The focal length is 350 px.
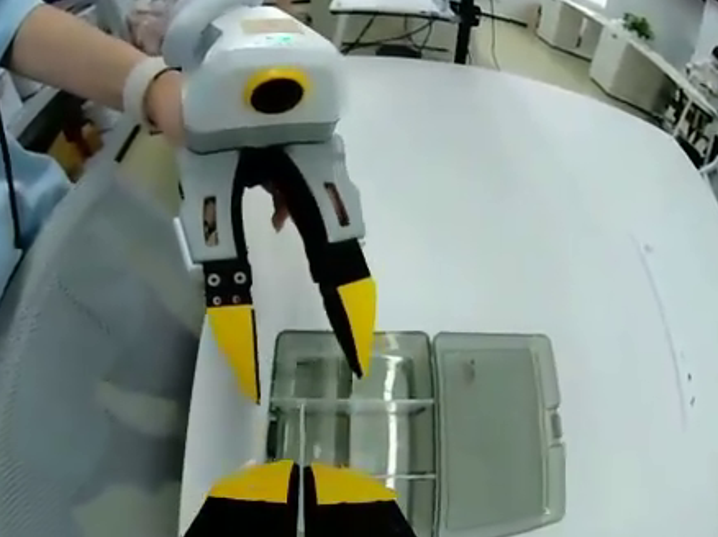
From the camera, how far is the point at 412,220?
376 millimetres

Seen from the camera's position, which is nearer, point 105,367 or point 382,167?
point 105,367

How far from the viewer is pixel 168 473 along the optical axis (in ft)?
0.867

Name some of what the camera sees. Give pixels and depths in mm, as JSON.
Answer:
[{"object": "box", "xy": [300, 436], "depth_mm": 246}]

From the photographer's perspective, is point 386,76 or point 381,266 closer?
point 381,266

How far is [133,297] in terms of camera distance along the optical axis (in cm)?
26.1

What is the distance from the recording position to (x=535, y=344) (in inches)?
10.65

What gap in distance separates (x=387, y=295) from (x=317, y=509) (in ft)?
0.837

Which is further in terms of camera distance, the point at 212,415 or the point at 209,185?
the point at 212,415

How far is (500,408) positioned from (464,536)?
0.336 ft

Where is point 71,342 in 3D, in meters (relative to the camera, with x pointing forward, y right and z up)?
(0.199, -0.223, -0.053)

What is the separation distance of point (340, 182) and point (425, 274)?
181 mm

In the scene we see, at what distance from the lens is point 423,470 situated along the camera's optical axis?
0.220m

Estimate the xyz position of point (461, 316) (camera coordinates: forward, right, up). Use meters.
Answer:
(0.314, 0.097, -0.043)

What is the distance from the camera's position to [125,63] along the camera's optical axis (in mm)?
186

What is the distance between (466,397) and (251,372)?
172 millimetres

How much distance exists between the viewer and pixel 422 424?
24.3cm

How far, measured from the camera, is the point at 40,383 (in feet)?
0.535
